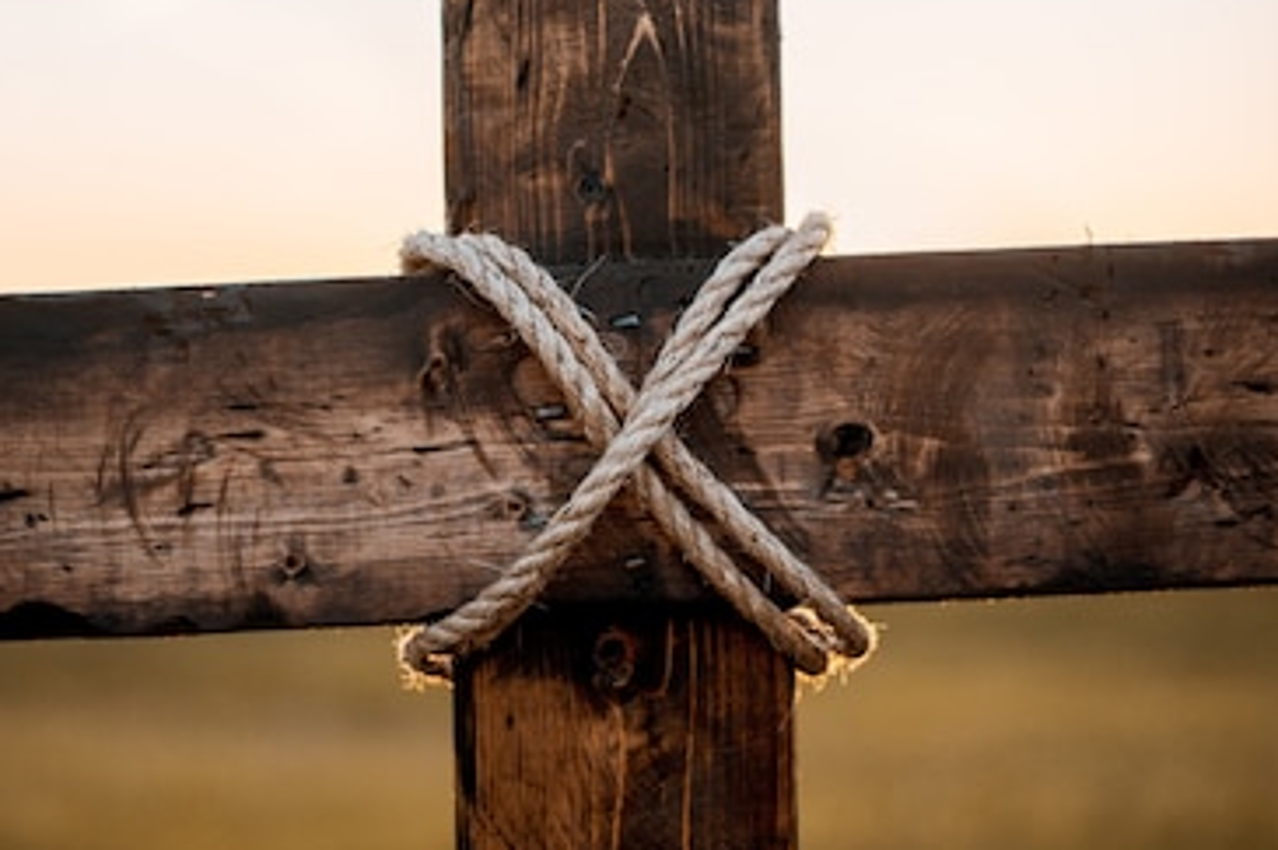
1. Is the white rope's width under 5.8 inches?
no
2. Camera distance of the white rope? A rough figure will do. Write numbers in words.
thirty inches
